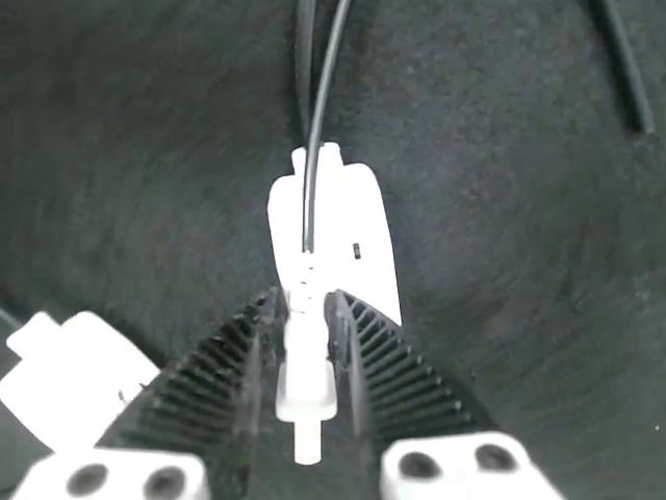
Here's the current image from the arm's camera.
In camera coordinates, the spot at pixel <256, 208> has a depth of 5 inches.
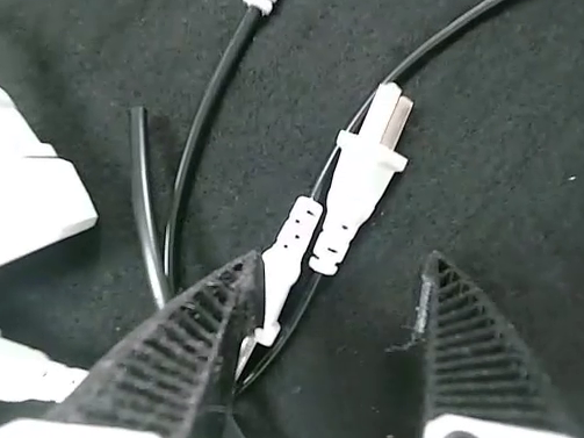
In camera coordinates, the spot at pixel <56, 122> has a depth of 6 inches.
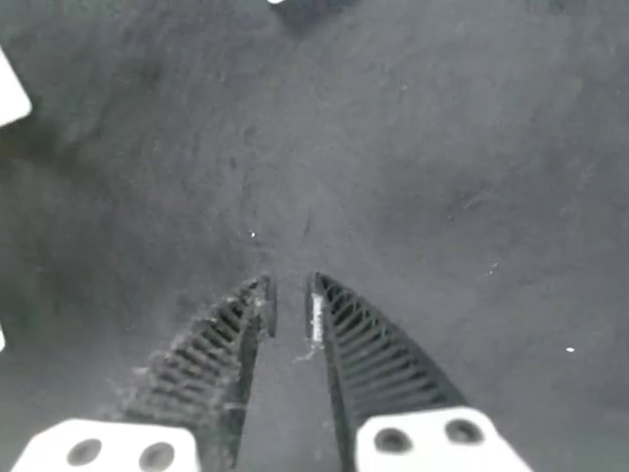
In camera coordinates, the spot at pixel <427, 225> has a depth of 7 inches.
